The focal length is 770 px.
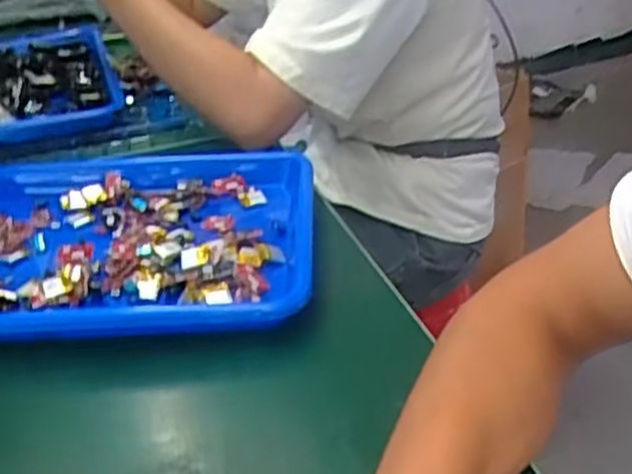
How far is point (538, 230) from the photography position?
191.6 centimetres

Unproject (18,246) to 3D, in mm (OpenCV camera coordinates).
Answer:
(-243, 8, 635)

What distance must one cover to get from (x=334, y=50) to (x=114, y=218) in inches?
10.56

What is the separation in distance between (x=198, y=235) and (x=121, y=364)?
0.136m

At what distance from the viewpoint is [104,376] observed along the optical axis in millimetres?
526

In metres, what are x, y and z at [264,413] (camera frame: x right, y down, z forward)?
(-0.032, 0.109, 0.473)

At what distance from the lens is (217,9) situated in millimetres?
1114

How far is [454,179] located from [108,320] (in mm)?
554

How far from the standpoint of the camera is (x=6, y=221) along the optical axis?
26.20 inches

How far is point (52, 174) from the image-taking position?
28.69 inches

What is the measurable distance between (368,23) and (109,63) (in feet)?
1.176

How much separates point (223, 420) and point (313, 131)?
2.367 feet

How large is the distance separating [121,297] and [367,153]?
1.619 feet

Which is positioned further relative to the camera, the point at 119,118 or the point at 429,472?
the point at 119,118

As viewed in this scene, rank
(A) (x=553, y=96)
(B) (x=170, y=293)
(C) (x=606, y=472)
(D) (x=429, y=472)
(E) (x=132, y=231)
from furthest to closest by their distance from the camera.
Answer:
(A) (x=553, y=96) > (C) (x=606, y=472) > (E) (x=132, y=231) > (B) (x=170, y=293) > (D) (x=429, y=472)

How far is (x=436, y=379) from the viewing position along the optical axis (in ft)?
1.328

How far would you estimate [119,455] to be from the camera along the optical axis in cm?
44.6

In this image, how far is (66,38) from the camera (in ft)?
3.418

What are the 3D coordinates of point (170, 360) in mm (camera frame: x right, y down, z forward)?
(-101, 86, 532)

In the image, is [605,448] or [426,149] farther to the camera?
[605,448]

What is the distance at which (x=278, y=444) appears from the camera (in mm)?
449

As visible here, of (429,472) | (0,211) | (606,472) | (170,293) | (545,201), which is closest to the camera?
(429,472)
